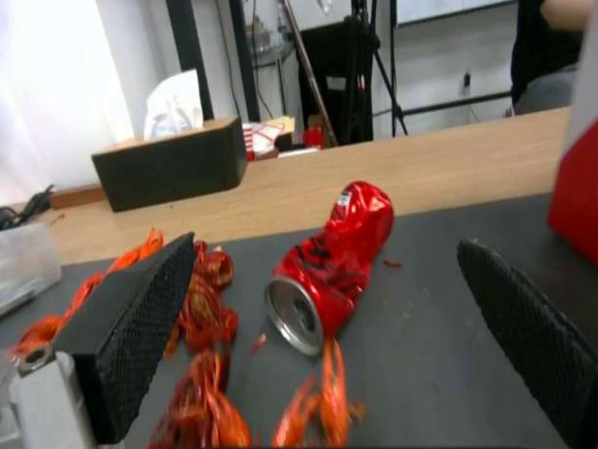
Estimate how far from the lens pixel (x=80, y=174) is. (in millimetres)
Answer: around 606 mm
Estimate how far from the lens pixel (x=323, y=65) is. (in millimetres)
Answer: around 2418 mm
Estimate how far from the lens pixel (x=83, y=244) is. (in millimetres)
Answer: around 446 mm
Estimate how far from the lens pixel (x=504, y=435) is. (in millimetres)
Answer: around 174 mm
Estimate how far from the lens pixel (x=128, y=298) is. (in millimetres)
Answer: around 83 mm
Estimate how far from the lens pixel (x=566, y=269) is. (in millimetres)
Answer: around 262 mm
